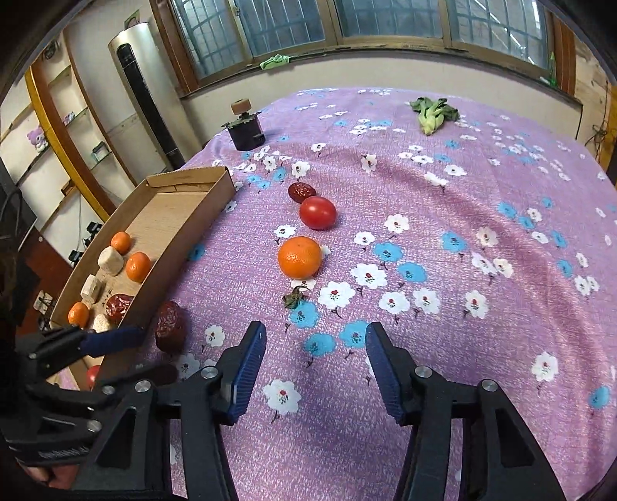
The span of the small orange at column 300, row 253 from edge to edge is 3.3 cm.
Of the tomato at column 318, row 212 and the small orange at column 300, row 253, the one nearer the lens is the small orange.
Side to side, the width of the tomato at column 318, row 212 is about 3.2 cm.
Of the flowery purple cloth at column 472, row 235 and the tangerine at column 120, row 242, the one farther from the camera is the tangerine.
